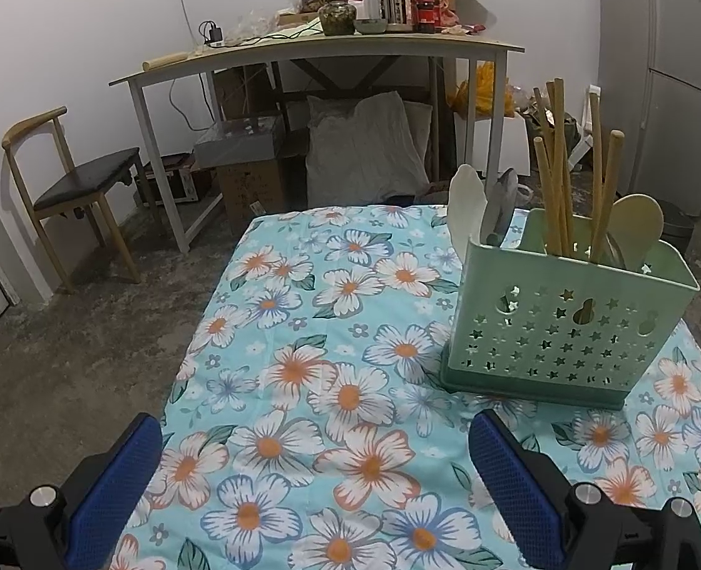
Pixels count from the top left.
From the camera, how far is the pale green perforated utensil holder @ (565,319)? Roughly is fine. 9 inches.
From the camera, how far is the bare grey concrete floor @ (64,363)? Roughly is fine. 38 inches.
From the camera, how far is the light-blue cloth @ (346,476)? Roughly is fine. 10 inches.
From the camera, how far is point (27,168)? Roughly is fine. 41 inches.
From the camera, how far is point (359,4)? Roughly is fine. 45 inches.
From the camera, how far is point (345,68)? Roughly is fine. 69 inches.
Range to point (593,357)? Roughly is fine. 10 inches.
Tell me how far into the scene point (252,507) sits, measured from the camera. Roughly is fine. 9 inches.
